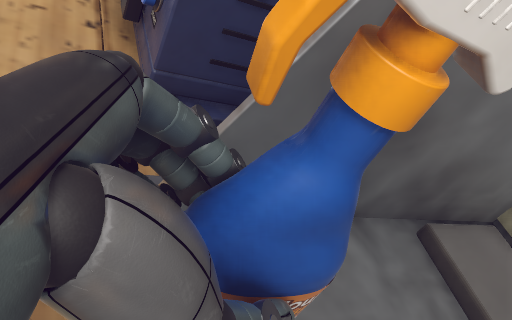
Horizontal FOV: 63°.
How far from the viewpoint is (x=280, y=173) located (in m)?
0.152

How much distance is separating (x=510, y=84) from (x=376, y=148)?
47 millimetres

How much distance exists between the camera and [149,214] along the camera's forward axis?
91mm

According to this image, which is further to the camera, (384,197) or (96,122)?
(384,197)

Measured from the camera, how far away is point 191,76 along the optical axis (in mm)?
415

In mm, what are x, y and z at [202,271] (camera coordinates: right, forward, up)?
(-13, 102, -27)

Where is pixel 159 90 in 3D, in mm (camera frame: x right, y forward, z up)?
(-36, 154, 26)

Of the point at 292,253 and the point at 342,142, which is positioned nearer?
the point at 342,142

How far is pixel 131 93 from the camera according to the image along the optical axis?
12.2 centimetres

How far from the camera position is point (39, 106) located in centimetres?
8.9

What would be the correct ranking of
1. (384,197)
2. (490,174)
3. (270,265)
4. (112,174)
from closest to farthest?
(112,174) → (270,265) → (384,197) → (490,174)

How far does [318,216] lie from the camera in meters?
0.154

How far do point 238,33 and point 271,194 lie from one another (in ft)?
0.896

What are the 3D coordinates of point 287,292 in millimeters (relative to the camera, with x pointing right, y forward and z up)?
(14, 178, -57)

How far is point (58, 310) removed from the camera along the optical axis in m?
0.088

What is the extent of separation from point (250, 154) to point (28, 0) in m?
0.341

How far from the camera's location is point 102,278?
0.084m

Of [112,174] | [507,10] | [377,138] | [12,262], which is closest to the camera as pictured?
[12,262]

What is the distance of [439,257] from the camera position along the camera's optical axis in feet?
1.337

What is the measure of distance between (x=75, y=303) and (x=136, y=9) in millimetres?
421

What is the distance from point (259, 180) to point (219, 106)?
0.302 m

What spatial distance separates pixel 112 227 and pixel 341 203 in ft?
0.302

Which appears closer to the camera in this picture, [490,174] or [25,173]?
[25,173]
